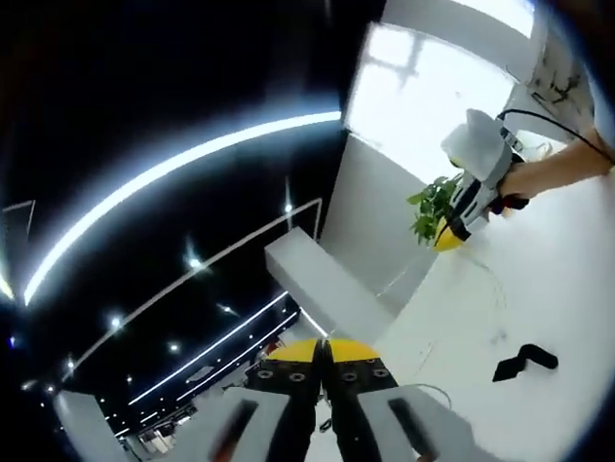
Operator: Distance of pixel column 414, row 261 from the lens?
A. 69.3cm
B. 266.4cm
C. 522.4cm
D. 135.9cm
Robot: B. 266.4cm
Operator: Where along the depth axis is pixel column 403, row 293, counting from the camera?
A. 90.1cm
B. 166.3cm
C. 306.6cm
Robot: C. 306.6cm
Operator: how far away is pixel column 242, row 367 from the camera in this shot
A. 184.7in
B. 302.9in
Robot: A. 184.7in
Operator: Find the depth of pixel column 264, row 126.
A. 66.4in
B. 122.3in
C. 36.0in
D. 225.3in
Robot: A. 66.4in
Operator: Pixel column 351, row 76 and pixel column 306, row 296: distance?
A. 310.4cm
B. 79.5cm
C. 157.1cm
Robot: A. 310.4cm
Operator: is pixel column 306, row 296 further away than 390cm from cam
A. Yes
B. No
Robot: B. No
